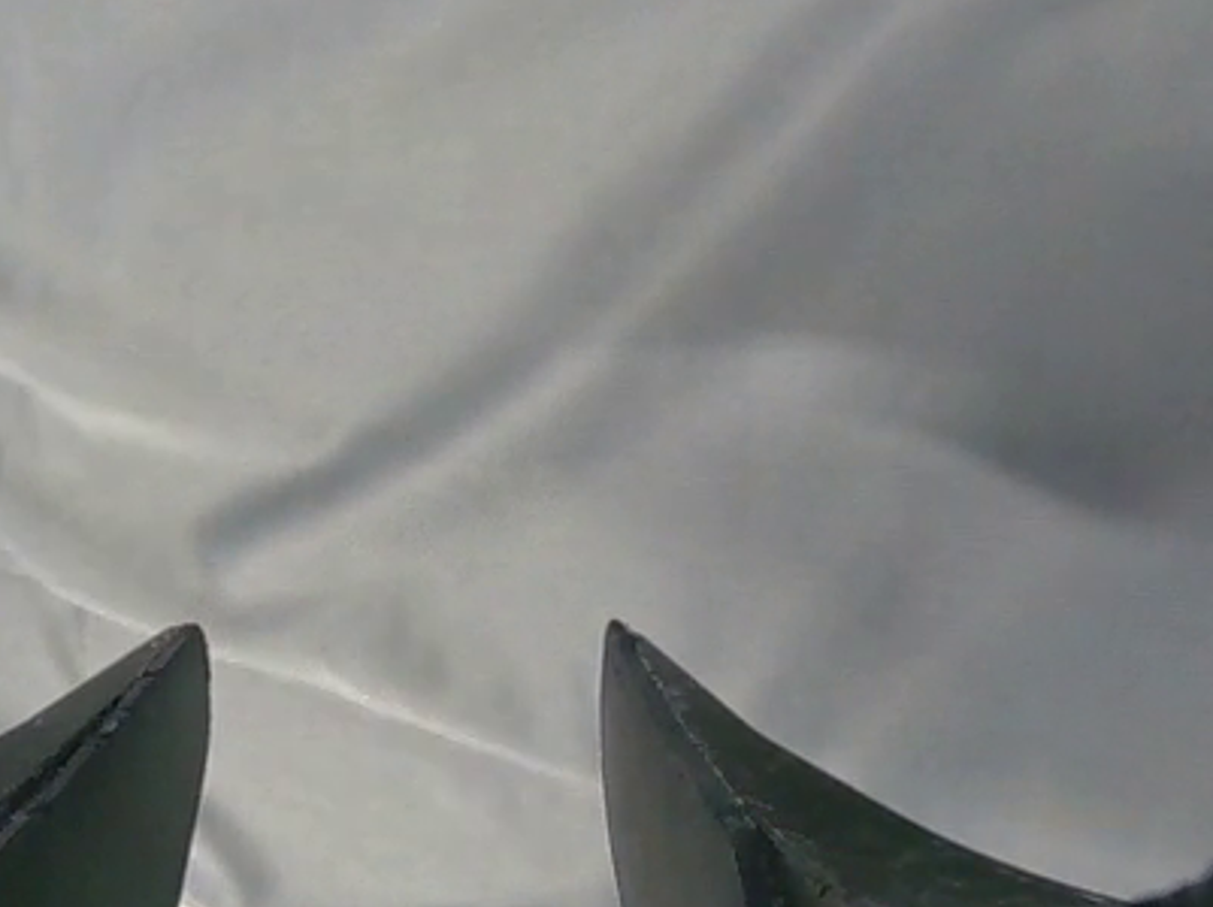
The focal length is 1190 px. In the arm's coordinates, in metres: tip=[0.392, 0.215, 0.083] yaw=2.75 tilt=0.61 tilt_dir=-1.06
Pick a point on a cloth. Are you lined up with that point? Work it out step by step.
Cloth: at (400, 234)
Where the gripper would land, going straight down: (605, 446)
Offset right in the image ≈ -0.038 m
Offset up in the image ≈ 0.031 m
Image right, in the arm's axes = (cos(yaw), sin(yaw)) = (cos(2.75), sin(2.75)) = (-0.924, 0.382)
Image up, in the arm's axes = (-sin(yaw), cos(yaw)) = (-0.382, -0.924)
Move = offset right × image right + offset up × image up = -0.038 × (-0.924, 0.382) + 0.031 × (-0.382, -0.924) = (0.023, -0.043) m
Goal = tip + move = (0.392, 0.215) + (0.023, -0.043) = (0.415, 0.172) m
Length of the move = √(0.023² + (-0.043)²) = 0.049 m
Lined up (within 0.02 m)? 0.049 ≥ 0.02, so no
